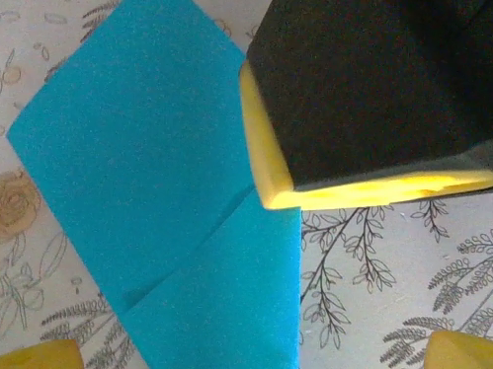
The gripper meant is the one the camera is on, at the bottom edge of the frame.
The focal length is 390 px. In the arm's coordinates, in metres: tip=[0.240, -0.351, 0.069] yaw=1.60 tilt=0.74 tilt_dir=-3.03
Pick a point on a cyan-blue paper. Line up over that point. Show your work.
Cyan-blue paper: pixel (163, 223)
Spot straight below the gripper: (260, 347)
Error right in the picture ≈ -0.037 m
Error up in the picture ≈ 0.044 m
Picture right, in the arm's axes = (cos(yaw), sin(yaw)) = (cos(1.60), sin(1.60)) = (-0.029, 1.000)
Picture up, in the arm's axes = (-sin(yaw), cos(yaw)) = (-1.000, -0.029)
Move = error right * picture right + error up * picture up = -0.037 * (-0.029, 1.000) + 0.044 * (-1.000, -0.029) = (-0.043, -0.038) m
Target = tip + move = (0.240, -0.351) + (-0.043, -0.038) = (0.197, -0.389) m
Distance to move = sqrt((-0.043)^2 + (-0.038)^2) = 0.057 m
Lined up before moving (within 0.02 m)? 0.057 >= 0.02, so no
